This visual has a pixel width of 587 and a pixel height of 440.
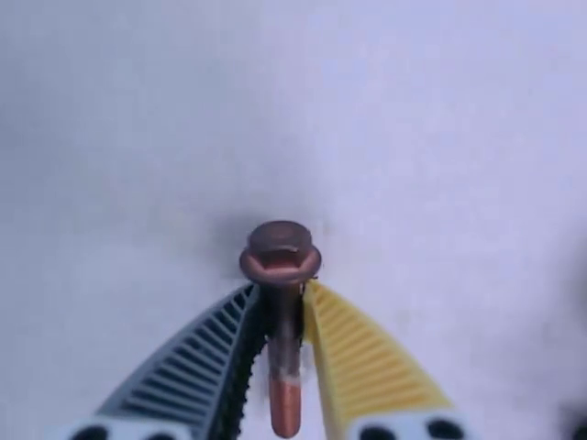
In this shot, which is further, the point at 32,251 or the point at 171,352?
the point at 32,251

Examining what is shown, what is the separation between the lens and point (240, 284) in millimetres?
138

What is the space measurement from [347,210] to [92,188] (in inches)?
3.06

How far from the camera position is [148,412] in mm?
79

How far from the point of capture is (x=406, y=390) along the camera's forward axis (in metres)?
0.085

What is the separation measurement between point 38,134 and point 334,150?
86mm

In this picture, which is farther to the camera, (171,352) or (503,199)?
(503,199)

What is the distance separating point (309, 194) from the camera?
12.6cm

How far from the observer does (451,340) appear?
0.486ft

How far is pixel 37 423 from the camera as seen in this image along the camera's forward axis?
6.26 inches

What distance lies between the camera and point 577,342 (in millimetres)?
149

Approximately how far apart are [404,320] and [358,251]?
33mm

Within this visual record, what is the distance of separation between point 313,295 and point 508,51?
8.4cm

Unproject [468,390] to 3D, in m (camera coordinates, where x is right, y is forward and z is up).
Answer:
(0.066, 0.157, -0.063)

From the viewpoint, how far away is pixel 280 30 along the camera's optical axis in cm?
11.0

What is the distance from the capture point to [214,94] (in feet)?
0.380

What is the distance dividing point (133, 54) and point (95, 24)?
0.038 feet

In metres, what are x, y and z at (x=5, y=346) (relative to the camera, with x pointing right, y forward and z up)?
(-0.102, 0.147, -0.043)

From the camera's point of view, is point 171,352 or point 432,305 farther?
point 432,305

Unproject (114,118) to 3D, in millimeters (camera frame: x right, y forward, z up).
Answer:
(-51, 118, 30)

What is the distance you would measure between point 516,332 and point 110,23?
0.528 feet
